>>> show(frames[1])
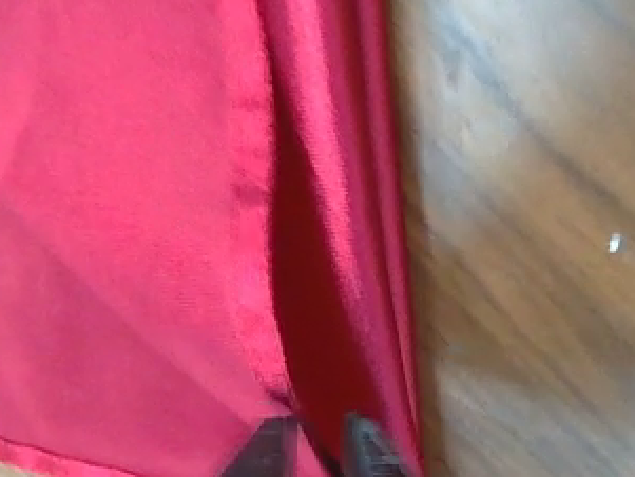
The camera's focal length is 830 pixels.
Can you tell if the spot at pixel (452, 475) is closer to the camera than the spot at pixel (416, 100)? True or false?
False
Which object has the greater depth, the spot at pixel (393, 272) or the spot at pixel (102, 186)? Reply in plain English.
The spot at pixel (102, 186) is further away.
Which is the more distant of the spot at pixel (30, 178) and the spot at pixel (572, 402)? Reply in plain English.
It would be the spot at pixel (30, 178).
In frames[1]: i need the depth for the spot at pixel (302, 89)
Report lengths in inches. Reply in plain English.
I'd estimate 5.9 inches.
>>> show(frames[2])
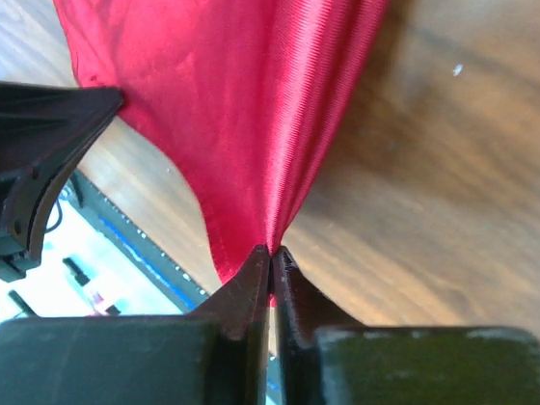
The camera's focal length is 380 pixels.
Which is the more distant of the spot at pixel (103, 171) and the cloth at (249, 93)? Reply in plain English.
The farther one is the spot at pixel (103, 171).
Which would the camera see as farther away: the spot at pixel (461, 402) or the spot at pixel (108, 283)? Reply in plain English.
Farther: the spot at pixel (108, 283)
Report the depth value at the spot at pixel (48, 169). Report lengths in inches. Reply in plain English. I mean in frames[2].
8.5 inches or so.
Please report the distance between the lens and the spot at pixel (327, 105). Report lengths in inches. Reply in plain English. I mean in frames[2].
Maybe 5.4 inches.
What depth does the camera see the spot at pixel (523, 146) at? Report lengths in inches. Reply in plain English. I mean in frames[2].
Close to 4.5 inches.
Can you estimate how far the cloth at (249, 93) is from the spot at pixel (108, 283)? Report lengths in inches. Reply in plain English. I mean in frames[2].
Close to 27.6 inches.
